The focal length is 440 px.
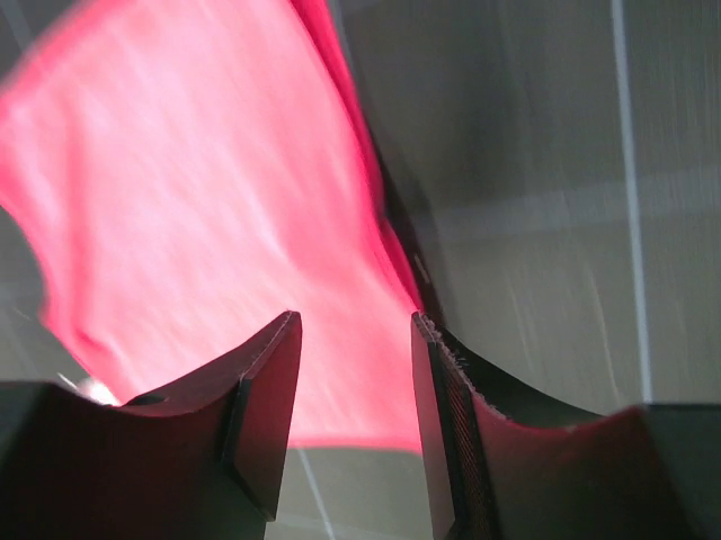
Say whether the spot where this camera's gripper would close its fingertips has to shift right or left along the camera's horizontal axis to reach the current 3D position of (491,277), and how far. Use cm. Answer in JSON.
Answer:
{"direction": "right", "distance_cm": 6.4}

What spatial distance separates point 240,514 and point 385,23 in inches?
7.40

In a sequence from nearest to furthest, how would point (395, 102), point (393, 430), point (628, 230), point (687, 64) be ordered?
point (687, 64), point (628, 230), point (395, 102), point (393, 430)

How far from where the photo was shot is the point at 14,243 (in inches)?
15.08

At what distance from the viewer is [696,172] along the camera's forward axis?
159 millimetres

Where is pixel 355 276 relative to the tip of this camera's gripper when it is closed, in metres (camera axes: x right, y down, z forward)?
(-0.001, -0.014, 0.087)

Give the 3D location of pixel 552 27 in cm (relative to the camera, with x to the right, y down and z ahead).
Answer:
(7.1, -9.0, 16.3)

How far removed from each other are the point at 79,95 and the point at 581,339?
32.5 centimetres

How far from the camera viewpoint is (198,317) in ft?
1.002

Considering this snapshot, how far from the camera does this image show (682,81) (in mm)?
152

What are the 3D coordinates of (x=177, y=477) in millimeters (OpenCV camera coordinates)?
(-24, 28, 58)

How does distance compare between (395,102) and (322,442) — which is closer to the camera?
(395,102)

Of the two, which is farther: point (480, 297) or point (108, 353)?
point (108, 353)

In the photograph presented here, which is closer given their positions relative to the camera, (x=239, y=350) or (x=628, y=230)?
(x=239, y=350)

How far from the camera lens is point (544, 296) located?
199 mm

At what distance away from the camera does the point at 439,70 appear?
185 millimetres

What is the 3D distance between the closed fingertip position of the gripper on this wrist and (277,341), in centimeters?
4.5

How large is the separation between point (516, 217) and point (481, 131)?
0.040 m

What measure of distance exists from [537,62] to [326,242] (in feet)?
0.422

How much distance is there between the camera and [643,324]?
0.186 metres

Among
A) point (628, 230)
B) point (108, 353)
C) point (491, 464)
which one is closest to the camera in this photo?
point (491, 464)

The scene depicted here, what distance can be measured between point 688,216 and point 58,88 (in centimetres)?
35.9

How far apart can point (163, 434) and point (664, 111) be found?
0.186 meters

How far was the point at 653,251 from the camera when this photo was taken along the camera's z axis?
17.4 centimetres

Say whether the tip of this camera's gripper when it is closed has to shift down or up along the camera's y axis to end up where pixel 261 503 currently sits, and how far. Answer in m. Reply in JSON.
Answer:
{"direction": "down", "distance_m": 0.034}

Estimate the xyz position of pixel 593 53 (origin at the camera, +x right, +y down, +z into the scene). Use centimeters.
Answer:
(8.5, -8.0, 16.1)

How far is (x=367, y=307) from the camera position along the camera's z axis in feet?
0.790
